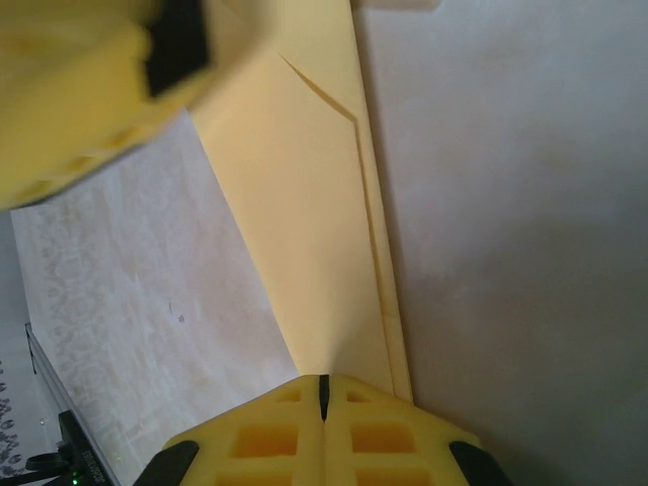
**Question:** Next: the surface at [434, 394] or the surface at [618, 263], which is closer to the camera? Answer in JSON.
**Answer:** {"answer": "surface at [618, 263]"}

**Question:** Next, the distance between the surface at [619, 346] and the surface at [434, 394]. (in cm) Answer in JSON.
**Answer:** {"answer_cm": 3.3}

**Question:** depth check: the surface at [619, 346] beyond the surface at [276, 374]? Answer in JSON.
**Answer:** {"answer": false}

